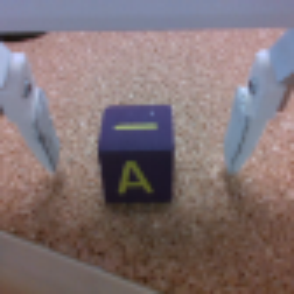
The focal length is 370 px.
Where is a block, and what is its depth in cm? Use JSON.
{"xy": [134, 152], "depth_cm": 15.6}
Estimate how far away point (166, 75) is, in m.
0.263
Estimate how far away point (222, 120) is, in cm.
22.2
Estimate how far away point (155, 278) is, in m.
0.148
